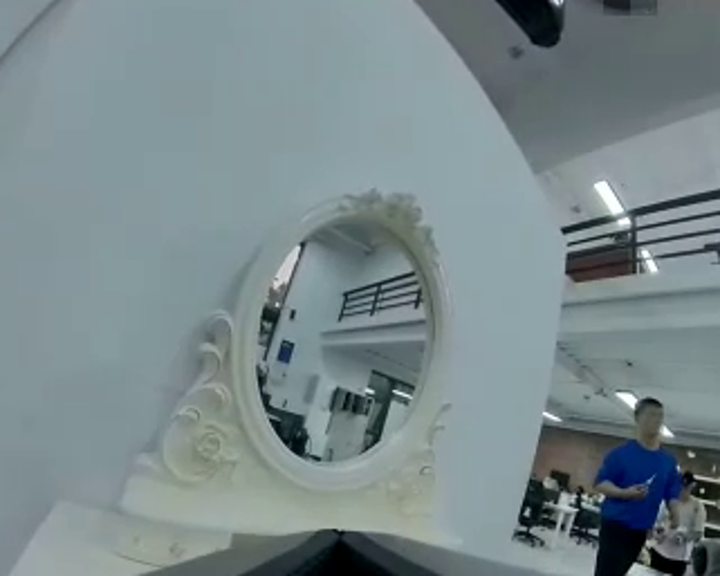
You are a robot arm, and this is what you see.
Query: From the camera's point of view, which is nearer: the spot at pixel (582,191) or the spot at pixel (303,303)?
Result: spot at pixel (303,303)
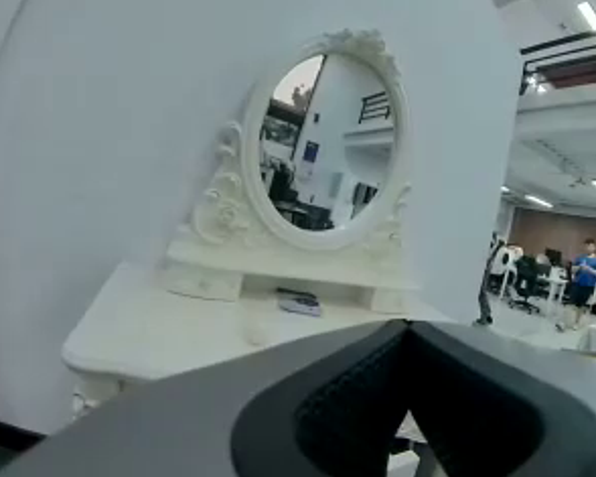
Query: From the camera's point of view, which is nearer: the spot at pixel (426,262) or the spot at pixel (307,59)?
Result: spot at pixel (307,59)
